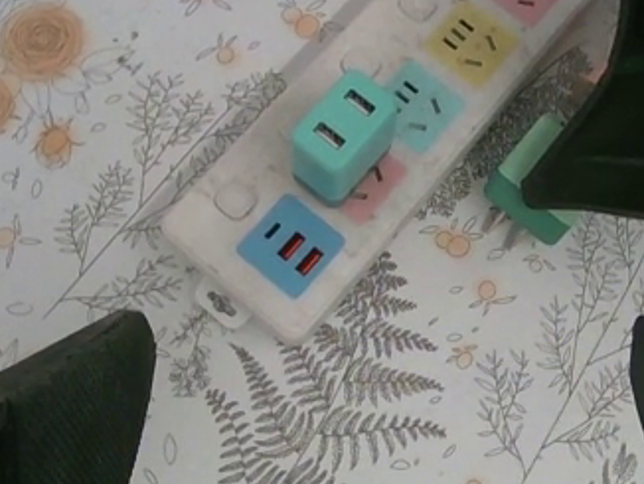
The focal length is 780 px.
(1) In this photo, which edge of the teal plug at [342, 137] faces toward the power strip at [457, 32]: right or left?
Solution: Right
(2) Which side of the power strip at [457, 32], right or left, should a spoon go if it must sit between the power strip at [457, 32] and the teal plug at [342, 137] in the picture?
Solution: Left
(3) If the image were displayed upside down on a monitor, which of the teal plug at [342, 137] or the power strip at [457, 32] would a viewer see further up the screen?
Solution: The teal plug
